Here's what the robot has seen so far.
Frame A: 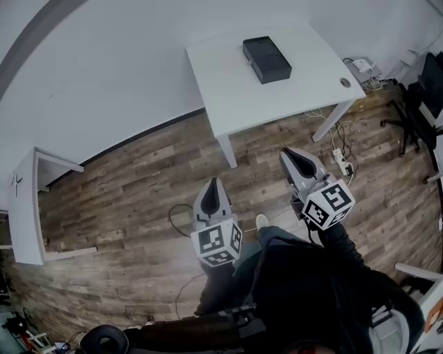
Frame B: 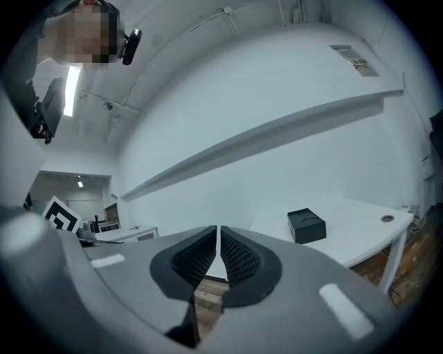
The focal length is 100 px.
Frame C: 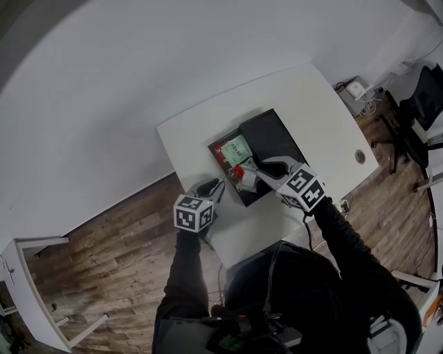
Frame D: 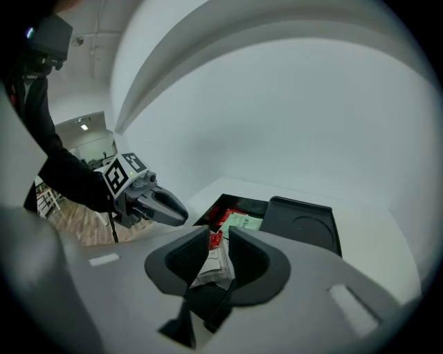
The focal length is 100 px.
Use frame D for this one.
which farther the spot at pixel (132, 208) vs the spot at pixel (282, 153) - the spot at pixel (282, 153)
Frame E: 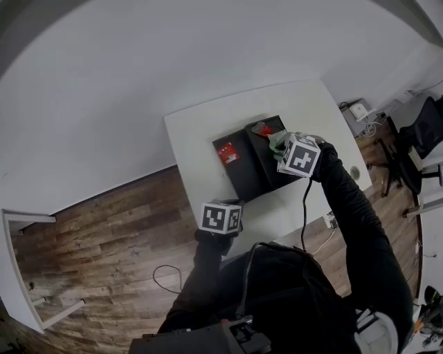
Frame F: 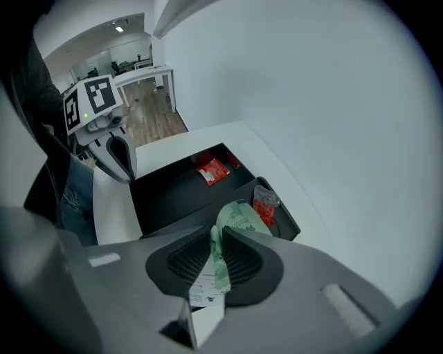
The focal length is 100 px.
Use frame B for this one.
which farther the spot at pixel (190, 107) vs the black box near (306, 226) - the spot at pixel (190, 107)
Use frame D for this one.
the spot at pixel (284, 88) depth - 0.251m
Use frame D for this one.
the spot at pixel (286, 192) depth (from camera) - 0.353m
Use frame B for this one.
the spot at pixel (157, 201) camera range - 1.538m
